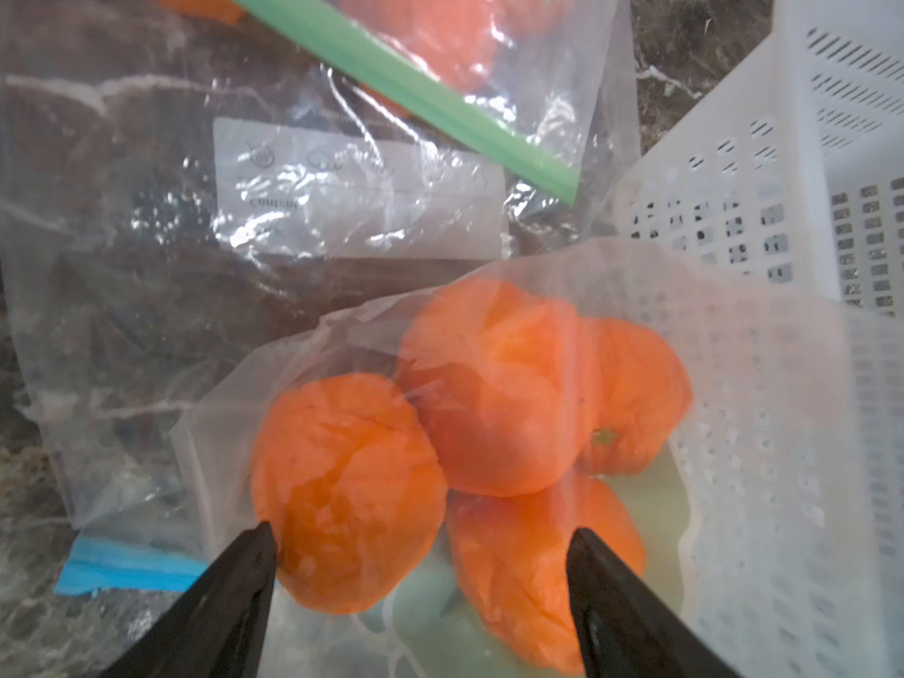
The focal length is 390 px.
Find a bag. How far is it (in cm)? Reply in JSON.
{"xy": [823, 384], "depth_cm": 12.9}
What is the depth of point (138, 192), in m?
0.142
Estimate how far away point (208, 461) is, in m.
0.146
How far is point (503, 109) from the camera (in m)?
0.133
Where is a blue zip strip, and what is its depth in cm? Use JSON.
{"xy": [104, 564], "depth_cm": 12.3}
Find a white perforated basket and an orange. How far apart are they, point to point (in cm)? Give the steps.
White perforated basket: pixel (807, 179), depth ≈ 12.6 cm
Orange: pixel (348, 483), depth ≈ 10.3 cm
Offset across the image ≈ 16.9 cm
Depth offset = 12.6 - 10.3 = 2.3 cm
Straight-line distance = √(offset across the image² + depth offset²) = √(16.9² + 2.3²) = 17.1 cm
